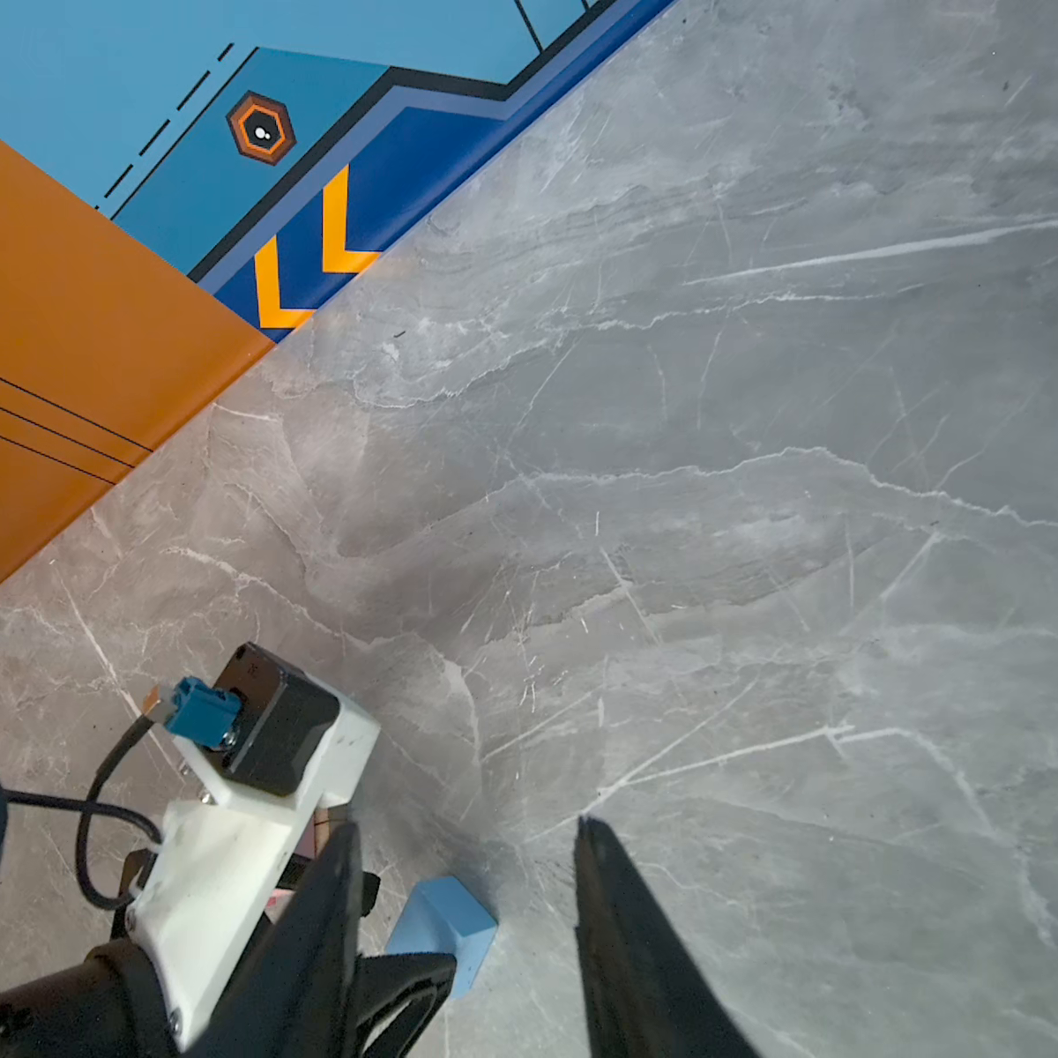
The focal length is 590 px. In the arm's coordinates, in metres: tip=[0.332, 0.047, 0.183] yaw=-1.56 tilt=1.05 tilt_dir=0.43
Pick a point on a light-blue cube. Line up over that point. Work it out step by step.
Light-blue cube: at (447, 920)
Going straight down, the gripper lands at: (725, 831)
Gap right in the picture ≈ -0.107 m
Gap up in the picture ≈ -0.030 m
Picture right, in the arm's axes = (cos(yaw), sin(yaw)) = (cos(-1.56), sin(-1.56)) = (0.011, -1.000)
Picture up, in the arm's axes = (-sin(yaw), cos(yaw)) = (1.000, 0.011)
Move = gap right × picture right + gap up × picture up = -0.107 × (0.011, -1.000) + (-0.030) × (1.000, 0.011) = (-0.031, 0.107) m
Goal = tip + move = (0.332, 0.047) + (-0.031, 0.107) = (0.301, 0.154) m
Length of the move = √((-0.031)² + 0.107²) = 0.111 m
Lined up to begin with (within 0.02 m)? 0.111 ≥ 0.02, so no
